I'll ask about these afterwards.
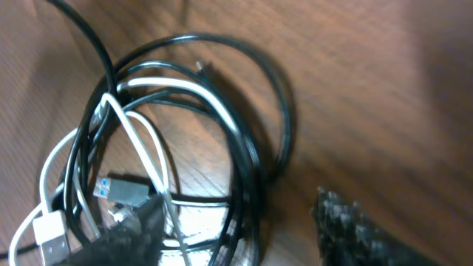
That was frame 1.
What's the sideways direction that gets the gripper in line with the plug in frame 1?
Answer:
Left.
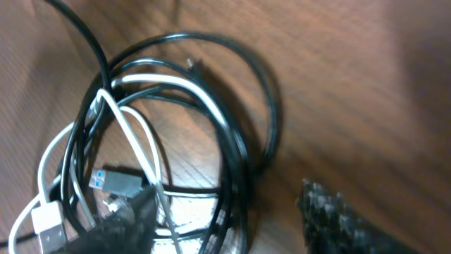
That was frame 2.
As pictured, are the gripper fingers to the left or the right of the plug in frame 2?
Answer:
Right.
